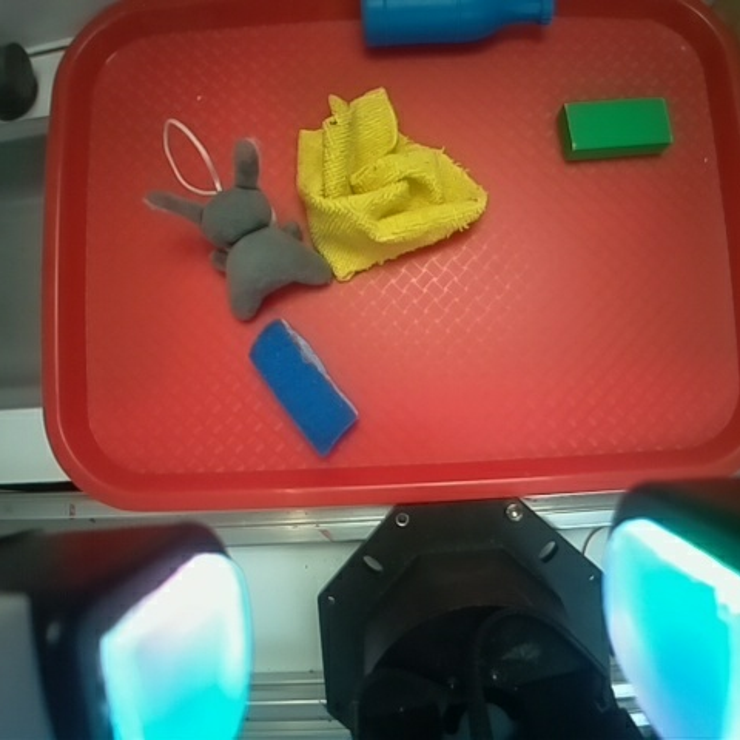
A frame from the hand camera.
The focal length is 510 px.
A gripper closing on the green block needs an opening of about 1.3 inches.
Lengthwise, the green block comes in at around 2.6 inches.
Along the camera's viewing axis, the green block is 11.3 inches out.
